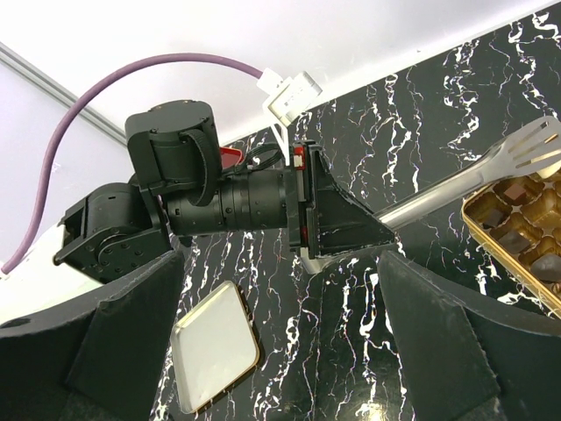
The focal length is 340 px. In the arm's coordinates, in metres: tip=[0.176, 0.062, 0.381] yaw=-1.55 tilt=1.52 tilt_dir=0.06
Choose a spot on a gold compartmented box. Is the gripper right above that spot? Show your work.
Gold compartmented box: pixel (511, 217)
Spot straight below the gripper: (466, 387)
Error right in the picture ≈ 0.113 m
Error up in the picture ≈ 0.177 m
Picture right, in the arm's axes = (cos(yaw), sin(yaw)) = (cos(-1.55), sin(-1.55)) = (0.021, -1.000)
Picture up, in the arm's axes = (-sin(yaw), cos(yaw)) = (1.000, 0.021)
Move = error right × picture right + error up × picture up = 0.113 × (0.021, -1.000) + 0.177 × (1.000, 0.021) = (0.179, -0.109) m
Goal = tip + move = (0.176, 0.062) + (0.179, -0.109) = (0.355, -0.047) m
Length of the move = √(0.179² + (-0.109)²) = 0.210 m
Lined up (within 0.02 m)? 0.210 ≥ 0.02, so no
